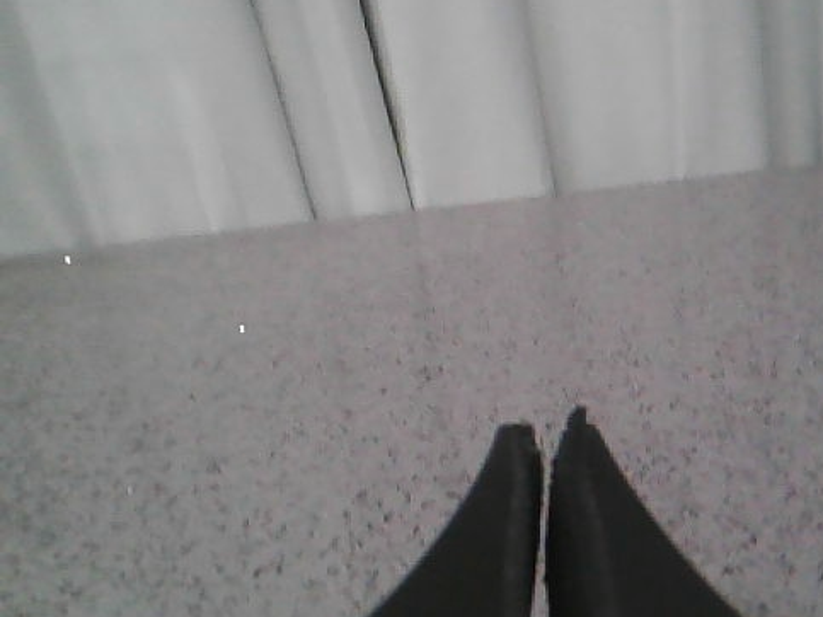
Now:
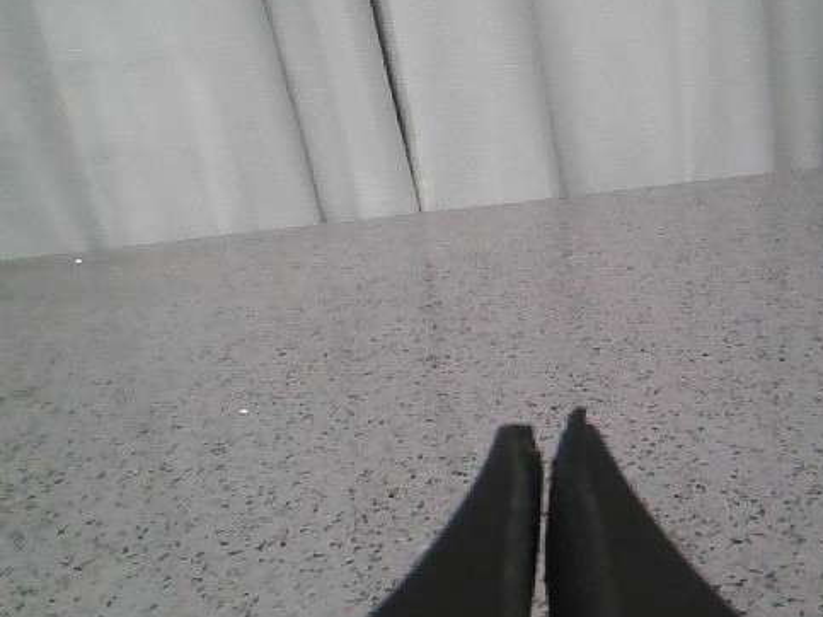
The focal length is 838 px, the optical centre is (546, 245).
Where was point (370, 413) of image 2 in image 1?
[364, 430]
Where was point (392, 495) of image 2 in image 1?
[387, 518]
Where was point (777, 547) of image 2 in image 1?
[768, 577]
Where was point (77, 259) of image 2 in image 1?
[66, 259]
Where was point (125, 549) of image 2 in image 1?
[122, 574]
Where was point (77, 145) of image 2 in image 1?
[65, 143]
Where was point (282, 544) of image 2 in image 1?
[278, 570]
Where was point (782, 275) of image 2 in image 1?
[774, 282]
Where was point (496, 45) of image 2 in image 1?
[488, 43]
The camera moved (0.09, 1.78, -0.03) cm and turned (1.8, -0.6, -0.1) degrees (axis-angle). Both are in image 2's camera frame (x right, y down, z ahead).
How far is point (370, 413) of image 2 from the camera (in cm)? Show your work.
Same point in image 1: (364, 430)
Lens distortion: small
Without the rotation = (364, 430) rotated by (-1.8, 0.6, 0.1) degrees = (372, 457)
Parallax in y = 457 - 413 = 44 px
Pixels from centre = 457 - 245 = 212 px
Depth = (focal length * move down - pixels from centre * move ahead) / parallax = (838 * 1.78 - 212 * (-0.03)) / 44 = (1491.64 - (-6.36)) / 44 = 1498 / 44 = 34.0 cm
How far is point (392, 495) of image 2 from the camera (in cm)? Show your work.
Same point in image 1: (387, 518)
Lens distortion: small
Without the rotation = (387, 518) rotated by (-1.8, 0.6, 0.1) degrees = (394, 547)
Parallax in y = 547 - 495 = 52 px
Pixels from centre = 547 - 245 = 302 px
Depth = (focal length * move down - pixels from centre * move ahead) / parallax = (838 * 1.78 - 302 * (-0.03)) / 52 = (1491.64 - (-9.06)) / 52 = 1500.7 / 52 = 28.9 cm
